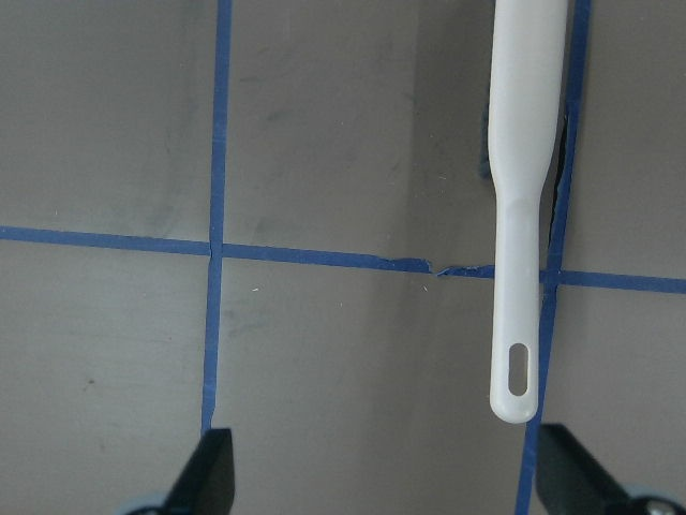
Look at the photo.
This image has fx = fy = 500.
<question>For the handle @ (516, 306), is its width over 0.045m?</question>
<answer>No.</answer>
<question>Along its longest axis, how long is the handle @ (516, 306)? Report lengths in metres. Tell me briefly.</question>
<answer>0.122m end to end.</answer>
